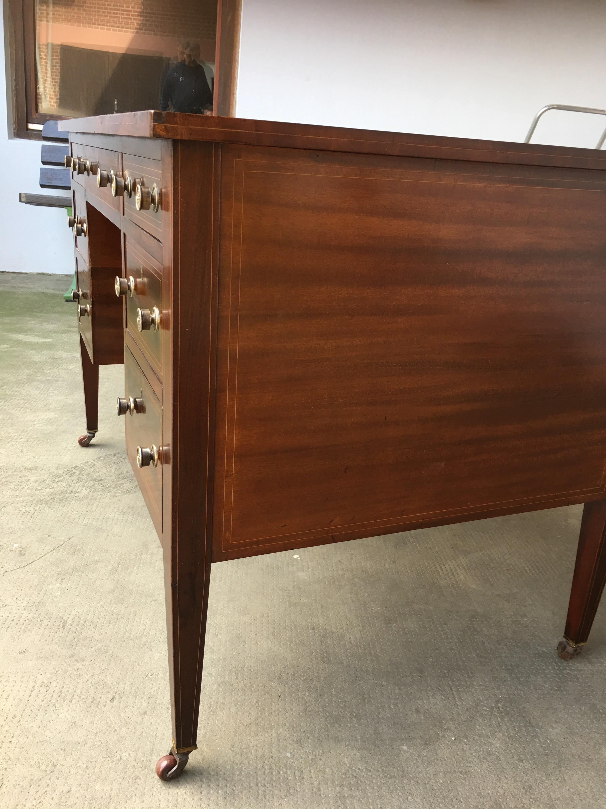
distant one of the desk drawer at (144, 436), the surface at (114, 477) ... the surface at (114, 477)
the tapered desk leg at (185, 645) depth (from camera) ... 4.1 ft
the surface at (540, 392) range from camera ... 4.2 ft
